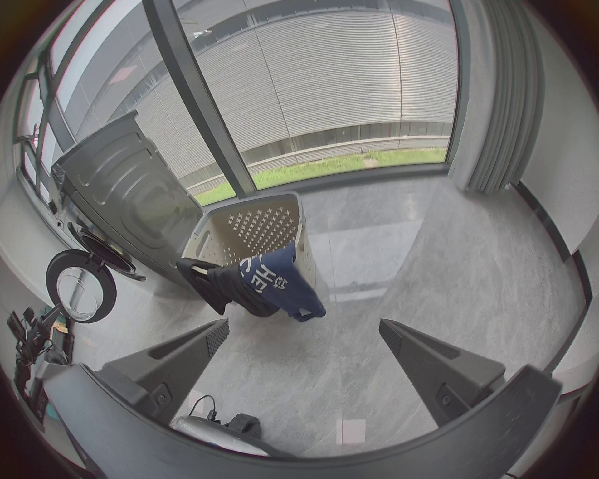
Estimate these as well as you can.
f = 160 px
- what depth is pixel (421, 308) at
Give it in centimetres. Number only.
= 47.7
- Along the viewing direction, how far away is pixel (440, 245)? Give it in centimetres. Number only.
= 59.7
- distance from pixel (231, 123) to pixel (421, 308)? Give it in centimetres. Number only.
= 127.1
